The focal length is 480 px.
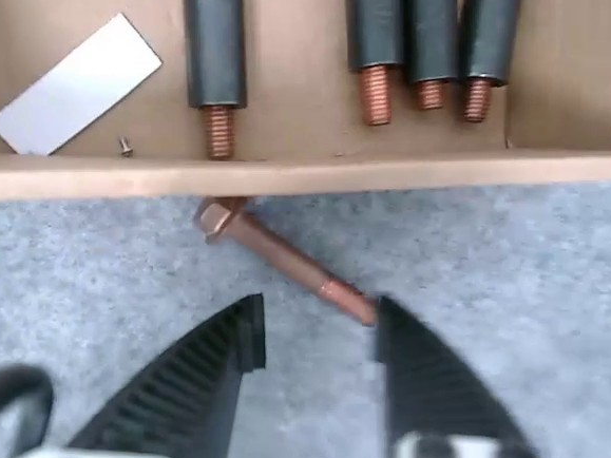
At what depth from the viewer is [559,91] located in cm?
15.7

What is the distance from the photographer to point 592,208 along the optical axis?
0.199 m

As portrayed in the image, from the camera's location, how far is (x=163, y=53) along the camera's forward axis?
14.7 centimetres

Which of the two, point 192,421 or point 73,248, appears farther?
point 73,248

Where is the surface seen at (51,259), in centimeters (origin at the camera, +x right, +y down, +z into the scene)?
(-8.0, 0.9, 14.8)

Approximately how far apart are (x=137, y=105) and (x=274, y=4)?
0.179ft

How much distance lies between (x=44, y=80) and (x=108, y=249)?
0.175ft

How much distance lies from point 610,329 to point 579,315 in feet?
0.061

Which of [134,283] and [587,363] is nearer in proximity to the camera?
[134,283]

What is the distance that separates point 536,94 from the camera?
166mm

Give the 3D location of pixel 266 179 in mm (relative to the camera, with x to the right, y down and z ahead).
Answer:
(-8, -10, 94)

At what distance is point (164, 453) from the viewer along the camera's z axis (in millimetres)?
78

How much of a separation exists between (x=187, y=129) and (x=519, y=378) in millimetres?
166

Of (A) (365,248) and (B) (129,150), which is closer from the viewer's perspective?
(B) (129,150)

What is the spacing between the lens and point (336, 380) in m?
0.180

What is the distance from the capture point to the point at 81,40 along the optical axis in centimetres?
14.0

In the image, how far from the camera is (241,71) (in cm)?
14.1

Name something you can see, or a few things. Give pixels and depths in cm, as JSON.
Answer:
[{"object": "cardboard box", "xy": [294, 174], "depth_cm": 9.6}, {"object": "white label", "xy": [76, 83], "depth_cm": 14.0}, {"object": "tiny screw", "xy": [127, 145], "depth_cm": 14.6}, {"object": "loose copper bolt", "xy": [285, 261], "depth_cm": 15.7}]
